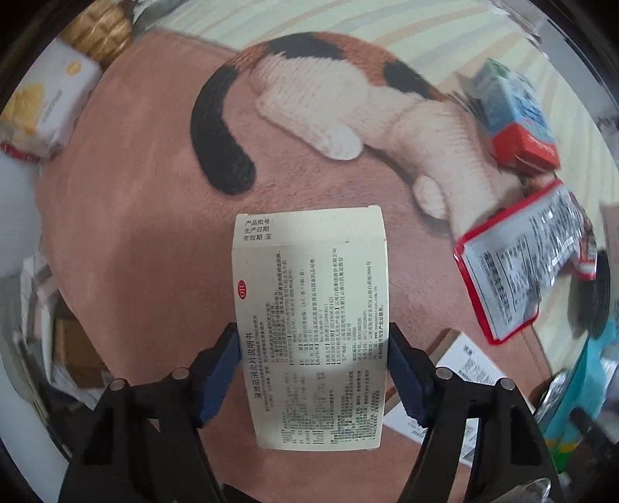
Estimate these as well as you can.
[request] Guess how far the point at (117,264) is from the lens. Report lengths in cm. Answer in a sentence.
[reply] The z-distance from the camera to the point at (117,264) is 13.7 cm.
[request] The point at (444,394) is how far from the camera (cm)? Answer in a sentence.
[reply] In camera coordinates, the point at (444,394) has a depth of 6.1 cm.
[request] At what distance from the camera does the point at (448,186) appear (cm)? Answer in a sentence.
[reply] Judging by eye, the point at (448,186) is 12.7 cm from the camera.
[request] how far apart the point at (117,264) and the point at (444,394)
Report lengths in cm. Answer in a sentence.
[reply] Measured point to point, the point at (117,264) and the point at (444,394) are 21.2 cm apart.
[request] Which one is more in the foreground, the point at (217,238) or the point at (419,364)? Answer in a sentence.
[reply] Between the point at (217,238) and the point at (419,364), the lens is nearest to the point at (419,364).
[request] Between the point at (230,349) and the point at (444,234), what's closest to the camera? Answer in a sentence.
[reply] Comparing the point at (230,349) with the point at (444,234), the nearer to the camera is the point at (230,349).
